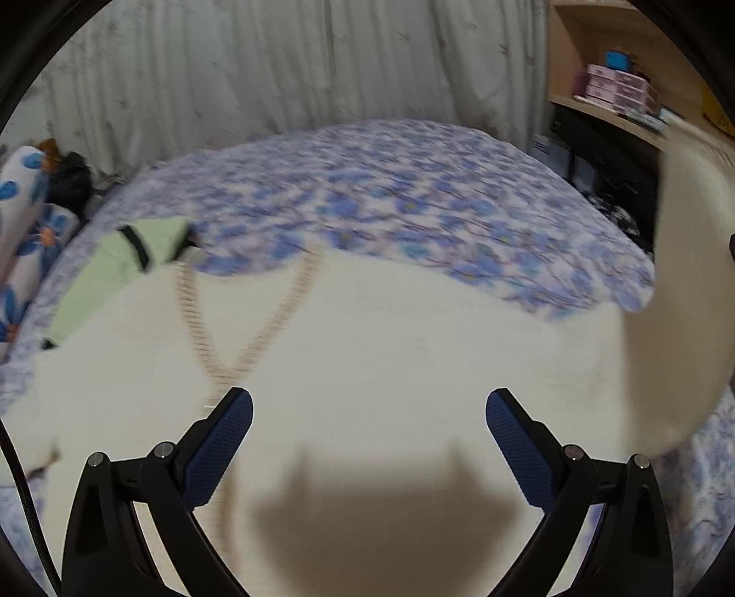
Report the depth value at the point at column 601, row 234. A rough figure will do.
38 centimetres.
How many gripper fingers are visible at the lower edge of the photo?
Two fingers
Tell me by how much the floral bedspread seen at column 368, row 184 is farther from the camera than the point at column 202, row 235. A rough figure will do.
8 centimetres.
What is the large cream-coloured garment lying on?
The cream-coloured garment is lying on a bed covered with a blue and white floral spread.
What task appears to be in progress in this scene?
A piece of clothing appears to be being handled or spread out, possibly for folding.
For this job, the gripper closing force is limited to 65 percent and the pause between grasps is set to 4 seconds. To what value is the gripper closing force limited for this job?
The gripper closing force is limited to 65 percent.
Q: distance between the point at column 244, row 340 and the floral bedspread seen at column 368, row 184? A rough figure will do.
37 centimetres.
